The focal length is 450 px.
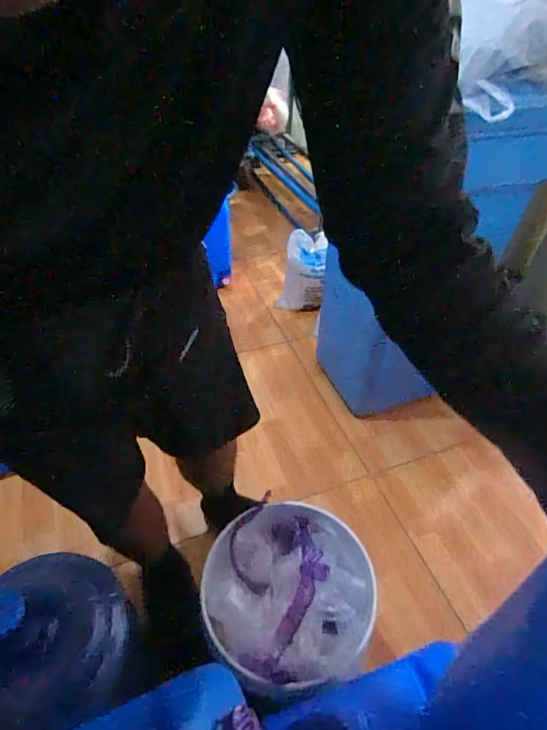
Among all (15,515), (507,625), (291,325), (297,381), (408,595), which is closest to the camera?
(507,625)

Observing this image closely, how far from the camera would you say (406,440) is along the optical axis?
130.1 centimetres

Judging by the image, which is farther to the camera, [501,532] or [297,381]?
[297,381]

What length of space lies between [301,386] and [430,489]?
473 mm

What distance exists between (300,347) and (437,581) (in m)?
0.806

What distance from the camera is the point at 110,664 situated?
0.627m

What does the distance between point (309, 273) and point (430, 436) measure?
0.700 m

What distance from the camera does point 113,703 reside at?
602 millimetres

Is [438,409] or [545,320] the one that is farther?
[438,409]

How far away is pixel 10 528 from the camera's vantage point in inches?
43.37

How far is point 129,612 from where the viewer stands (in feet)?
2.260

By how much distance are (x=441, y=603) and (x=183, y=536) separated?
2.016 feet

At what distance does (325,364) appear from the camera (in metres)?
1.412

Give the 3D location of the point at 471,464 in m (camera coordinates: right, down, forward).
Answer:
(0.541, 0.271, 1.234)

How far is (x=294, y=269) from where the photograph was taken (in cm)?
163.6

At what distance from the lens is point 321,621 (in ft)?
2.369

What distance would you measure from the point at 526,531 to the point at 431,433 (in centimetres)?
34.4

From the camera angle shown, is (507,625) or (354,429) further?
(354,429)

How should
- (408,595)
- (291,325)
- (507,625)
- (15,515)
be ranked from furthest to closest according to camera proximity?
(291,325)
(15,515)
(408,595)
(507,625)

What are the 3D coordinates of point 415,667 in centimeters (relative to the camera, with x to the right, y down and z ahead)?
(19.3, 41.3, 61.7)

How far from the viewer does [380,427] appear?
132.0 cm

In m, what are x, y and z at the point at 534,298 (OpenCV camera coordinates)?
(0.657, -0.167, 1.138)

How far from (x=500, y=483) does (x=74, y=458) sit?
1.068 metres
